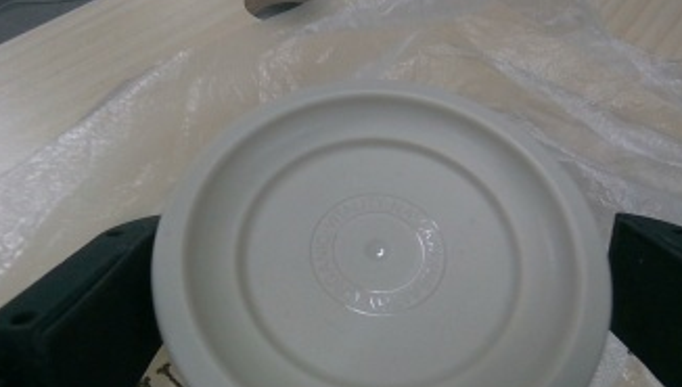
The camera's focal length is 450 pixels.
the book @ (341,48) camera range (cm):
book not found
pixel of the round white lid:
(379,268)
